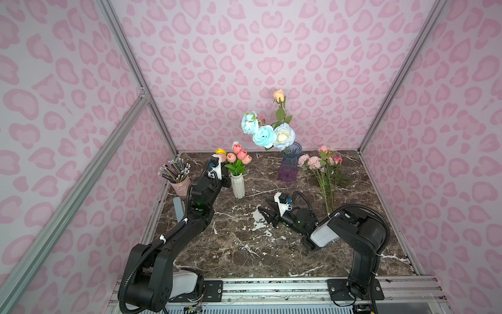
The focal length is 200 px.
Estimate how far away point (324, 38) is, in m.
0.812
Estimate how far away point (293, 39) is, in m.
0.817
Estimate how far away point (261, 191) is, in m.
1.042
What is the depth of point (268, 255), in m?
0.841
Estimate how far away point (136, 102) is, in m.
0.887
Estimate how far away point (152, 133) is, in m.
1.043
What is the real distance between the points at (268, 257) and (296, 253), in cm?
11.9
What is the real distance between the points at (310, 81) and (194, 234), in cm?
83.8
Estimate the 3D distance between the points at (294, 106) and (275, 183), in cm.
42.6
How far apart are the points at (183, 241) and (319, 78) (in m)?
0.895
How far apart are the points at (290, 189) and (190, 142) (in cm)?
67.8
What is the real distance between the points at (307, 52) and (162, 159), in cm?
94.4
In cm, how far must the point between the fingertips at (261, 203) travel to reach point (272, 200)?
4.9
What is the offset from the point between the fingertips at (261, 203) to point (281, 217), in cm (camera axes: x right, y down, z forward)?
7.7, 4.5, -5.9
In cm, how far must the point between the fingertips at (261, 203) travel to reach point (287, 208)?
12.3
